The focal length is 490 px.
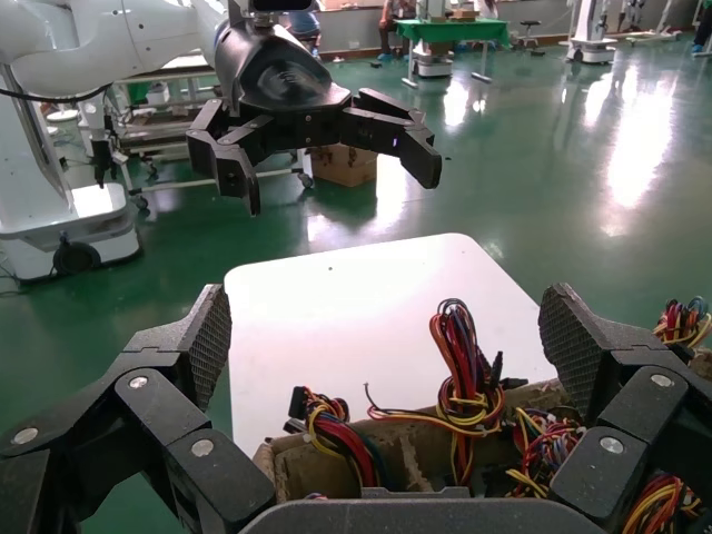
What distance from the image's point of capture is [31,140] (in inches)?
75.27

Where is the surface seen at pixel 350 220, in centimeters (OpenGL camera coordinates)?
(-2.9, 25.2, -267.1)

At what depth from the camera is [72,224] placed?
2.11 metres

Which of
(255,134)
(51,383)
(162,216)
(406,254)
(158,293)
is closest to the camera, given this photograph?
(255,134)

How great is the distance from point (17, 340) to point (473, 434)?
212.6cm

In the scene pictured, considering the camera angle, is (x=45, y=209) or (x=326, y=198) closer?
(x=45, y=209)

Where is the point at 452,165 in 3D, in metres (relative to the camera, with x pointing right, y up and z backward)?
(0.642, 0.681, -3.265)

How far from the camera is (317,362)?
0.80 meters

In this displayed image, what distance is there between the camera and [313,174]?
3232 millimetres

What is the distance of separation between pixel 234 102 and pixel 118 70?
0.29 meters

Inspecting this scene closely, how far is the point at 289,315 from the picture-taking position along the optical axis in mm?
903

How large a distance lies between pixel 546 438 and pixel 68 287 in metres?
2.36

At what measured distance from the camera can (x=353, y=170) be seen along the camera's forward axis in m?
3.00

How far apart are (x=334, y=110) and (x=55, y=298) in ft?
7.37

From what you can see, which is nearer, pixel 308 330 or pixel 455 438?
pixel 455 438

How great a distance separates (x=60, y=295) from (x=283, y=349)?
1791 millimetres

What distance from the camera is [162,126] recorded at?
2788 mm

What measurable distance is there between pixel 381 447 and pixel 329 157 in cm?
282.3

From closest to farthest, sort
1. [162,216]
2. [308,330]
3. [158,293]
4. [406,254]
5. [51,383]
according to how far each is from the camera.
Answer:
1. [308,330]
2. [406,254]
3. [51,383]
4. [158,293]
5. [162,216]

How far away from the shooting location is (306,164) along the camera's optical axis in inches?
127.79

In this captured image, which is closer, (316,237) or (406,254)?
(406,254)

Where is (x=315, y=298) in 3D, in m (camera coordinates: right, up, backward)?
(-0.080, -0.062, -0.946)

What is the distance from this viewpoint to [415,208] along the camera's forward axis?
276.4 centimetres
